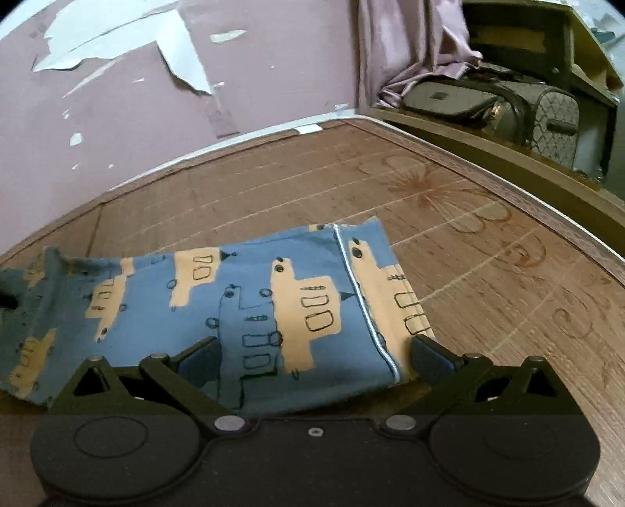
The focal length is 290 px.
<question>If I'm looking through this camera, how far away is the spot at column 252, row 27 (inches)? Leave out the unit.</question>
<answer>15.5</answer>
<question>Determine whether the spot at column 479, row 342 is located at a distance greater than 11 inches from the camera. True or false?</question>
<answer>False.</answer>
<question>What distance separates the spot at column 424, row 272 from the camera (inches)? Leave out the unit.</question>
<answer>8.6</answer>
<question>What's the camera's distance to the spot at column 115, row 227 (inches)? Leave out the unit.</question>
<answer>13.1</answer>
<question>If I'm looking through this camera, how far away is the spot at column 310, row 144 (inches)? Leave out the unit.</question>
<answer>17.6</answer>
<question>How far back from the lens is the spot at column 437, row 339 (inches)? Leave out the unit.</question>
<answer>6.8</answer>
<question>What distance is there between the spot at column 163, row 52 and the spot at column 252, row 27 (inches)? Leave out the unit.</question>
<answer>6.8</answer>
